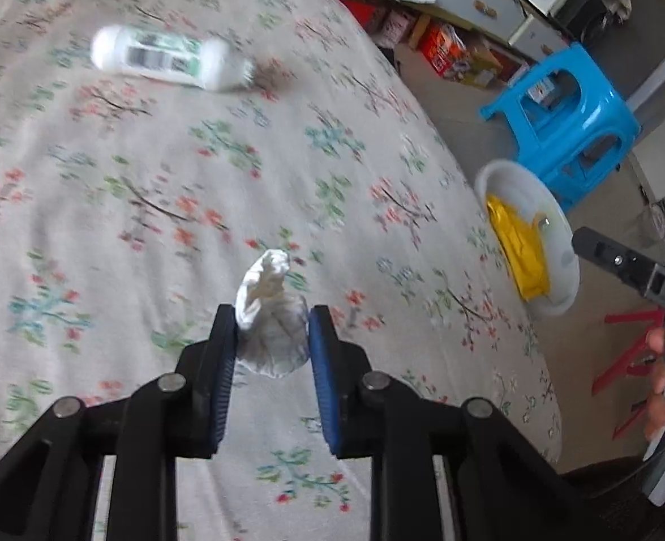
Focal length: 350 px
Estimate how far the spot at (423, 326) lies from the spot at (303, 495) in the physical scene. Reply in plain English. -> Between the spot at (303, 495) and the spot at (423, 326), the distance is 12.1 cm.
Estimate how far the spot at (264, 495) lies from the spot at (347, 378) in the physical scene. Reply in plain English. -> Between the spot at (347, 378) and the spot at (264, 495), the distance is 10.9 cm.
Estimate how far the spot at (518, 102) lies from the spot at (514, 207) in the physical scene. Reply in plain English. -> Between the spot at (514, 207) and the spot at (518, 102), the distance is 72.6 cm.
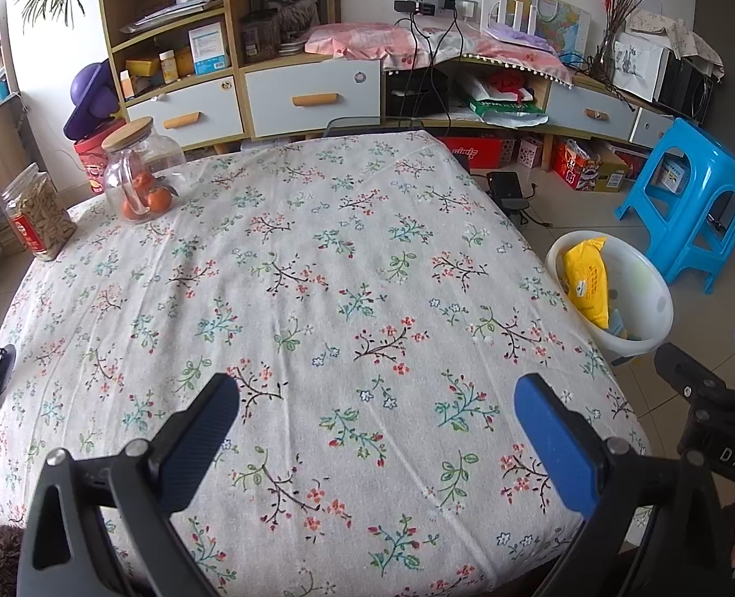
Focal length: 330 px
Estimate how far the spot at (259, 150) lies from the spot at (356, 414) in the physical scene. Reply in plain English. -> Between the spot at (356, 414) and the spot at (259, 150), the distance is 44.7 cm.
Estimate how far the spot at (494, 152) lies from the spot at (494, 534) in the physical scene. Reply in plain English. -> Between the spot at (494, 534) and the spot at (494, 152), the distance is 114.0 cm.
Estimate how far the spot at (464, 67) lies from the spot at (257, 160) in the physical scene. Reply in plain English. -> Between the spot at (257, 160) and the spot at (464, 67), the distance is 85.4 cm.
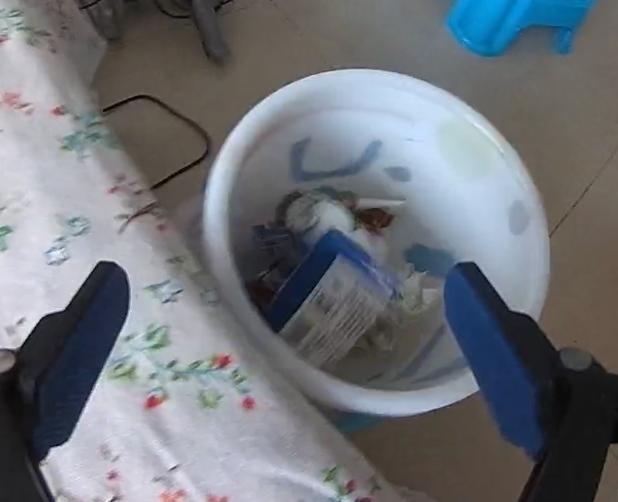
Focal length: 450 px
Estimate how far the spot at (521, 298) lies from the spot at (264, 171) in the physical scene. Reply in plain English. -> Between the spot at (264, 171) and the spot at (521, 298), the distance is 16.9 cm.
Estimate how far the spot at (570, 87) lies from the spot at (352, 401) in the physical scene. Reply in plain English. -> Between the spot at (352, 401) and the spot at (570, 87), the distance is 92.1 cm.
Estimate how far the spot at (499, 66) lies from the spot at (600, 158) in the physical scene. Reply in plain English. -> Between the spot at (600, 158) and the spot at (499, 66), the distance is 28.1 cm.
